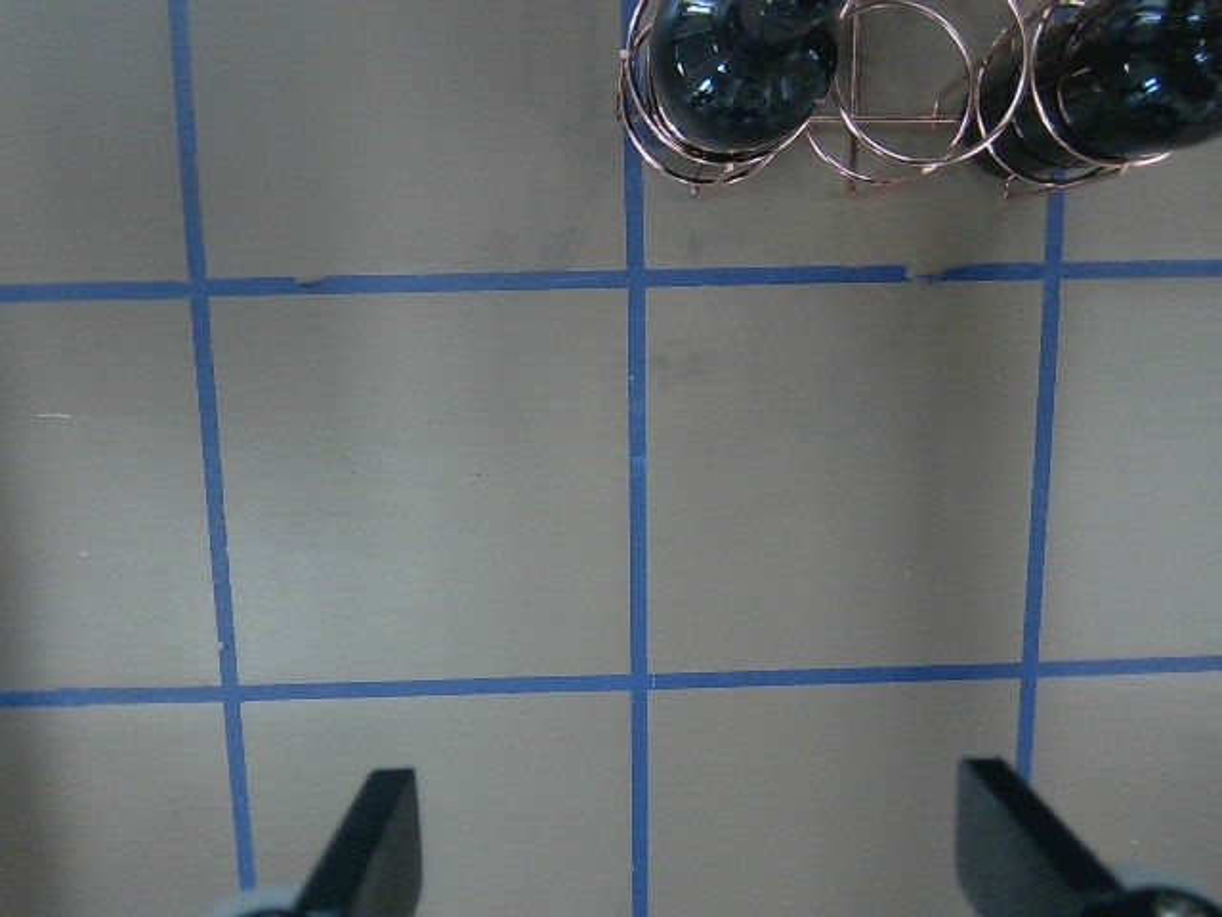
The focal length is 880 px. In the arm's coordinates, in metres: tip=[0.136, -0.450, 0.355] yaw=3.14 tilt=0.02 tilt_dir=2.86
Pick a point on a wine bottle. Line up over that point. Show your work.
Wine bottle: pixel (739, 67)
Where the gripper would land: (628, 497)
Offset right in the image ≈ 0.037 m
Offset up in the image ≈ 0.179 m
Image right, in the arm's axes = (cos(yaw), sin(yaw)) = (cos(3.14), sin(3.14)) = (-1.000, 0.002)
Image up, in the arm's axes = (-sin(yaw), cos(yaw)) = (-0.002, -1.000)
Move = offset right · image right + offset up · image up = 0.037 · (-1.000, 0.002) + 0.179 · (-0.002, -1.000) = (-0.037, -0.179) m
Target = tip + move = (0.136, -0.450) + (-0.037, -0.179) = (0.099, -0.629) m
Length of the move = √((-0.037)² + (-0.179)²) = 0.183 m
Lined up to begin with (within 0.02 m)? 0.183 ≥ 0.02, so no
